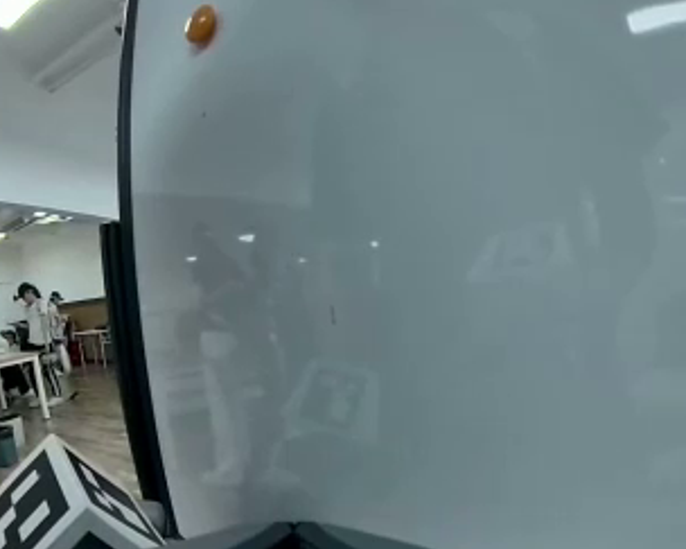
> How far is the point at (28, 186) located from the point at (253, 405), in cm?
Best guess: 366.8 cm.
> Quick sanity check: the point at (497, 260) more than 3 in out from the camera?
Yes
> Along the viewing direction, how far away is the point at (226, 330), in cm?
It's 21.5 cm away.
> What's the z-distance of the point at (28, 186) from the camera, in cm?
I'd estimate 240.8 cm.
